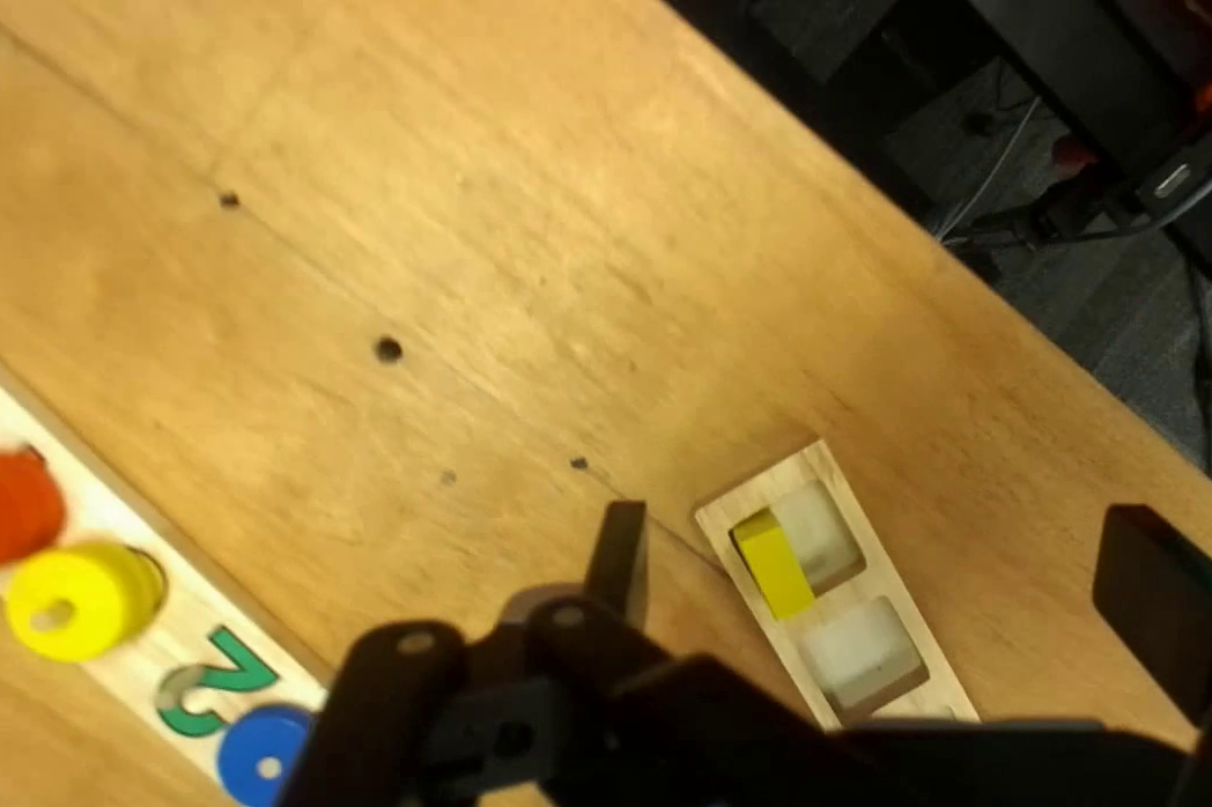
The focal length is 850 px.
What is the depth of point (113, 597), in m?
0.269
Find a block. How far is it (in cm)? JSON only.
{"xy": [774, 567], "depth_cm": 29.3}
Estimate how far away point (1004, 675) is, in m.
0.331
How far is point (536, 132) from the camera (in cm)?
28.9
